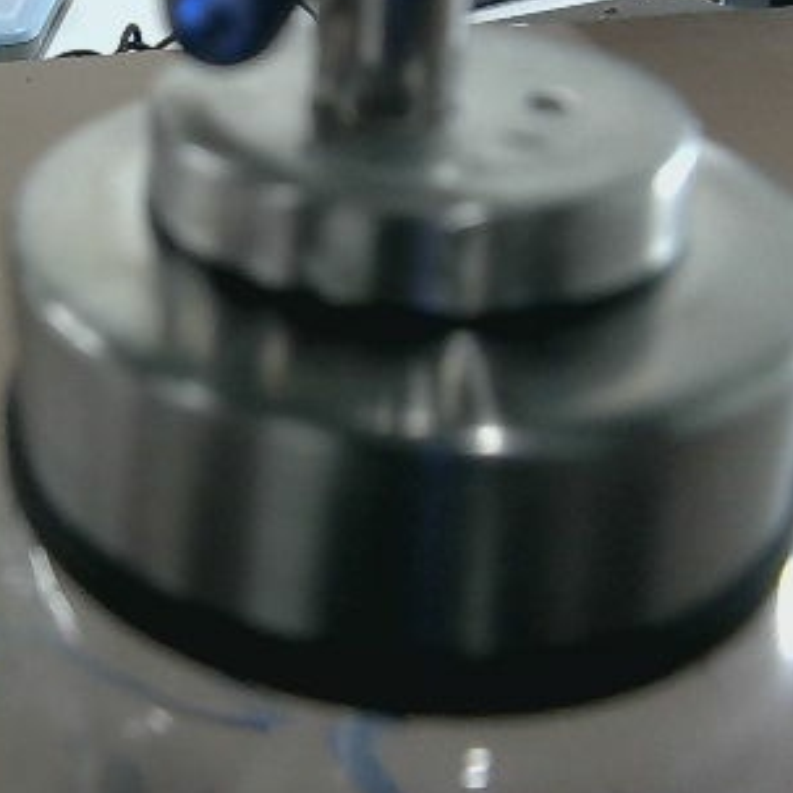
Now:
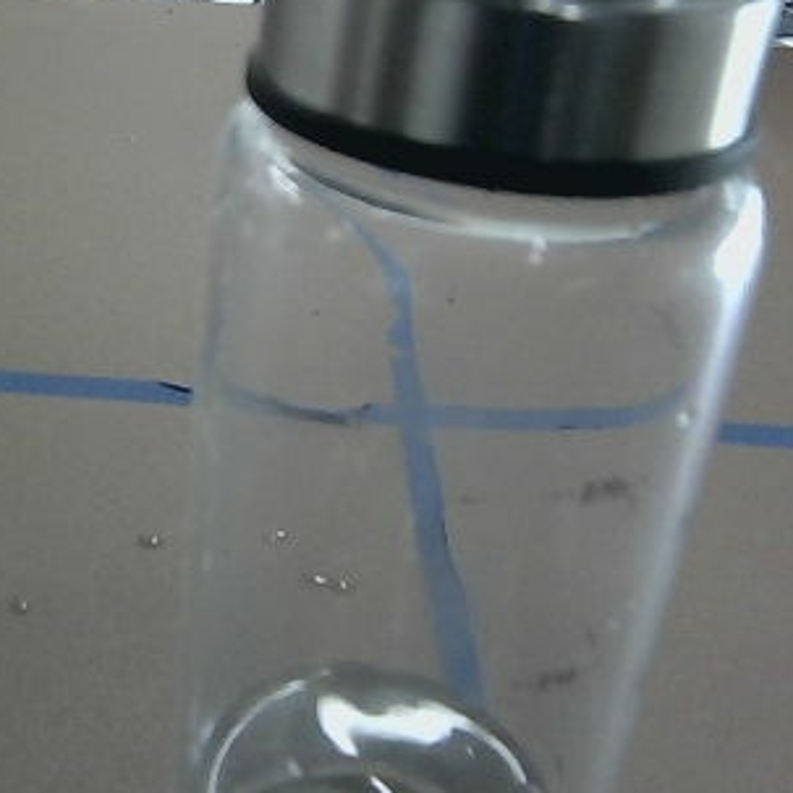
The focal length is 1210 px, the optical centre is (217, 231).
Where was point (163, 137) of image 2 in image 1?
hidden
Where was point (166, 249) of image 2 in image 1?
hidden
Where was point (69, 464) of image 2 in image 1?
out of view
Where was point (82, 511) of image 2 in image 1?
out of view
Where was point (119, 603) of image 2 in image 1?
out of view
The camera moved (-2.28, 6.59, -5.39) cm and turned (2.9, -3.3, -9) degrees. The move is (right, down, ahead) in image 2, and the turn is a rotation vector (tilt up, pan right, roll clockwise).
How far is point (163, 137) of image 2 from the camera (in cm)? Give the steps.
Same point in image 1: hidden, so can't triangulate
Depth by eye ≈ 50.9 cm
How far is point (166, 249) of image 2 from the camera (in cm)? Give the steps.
Same point in image 1: hidden, so can't triangulate
Depth by eye ≈ 41.6 cm
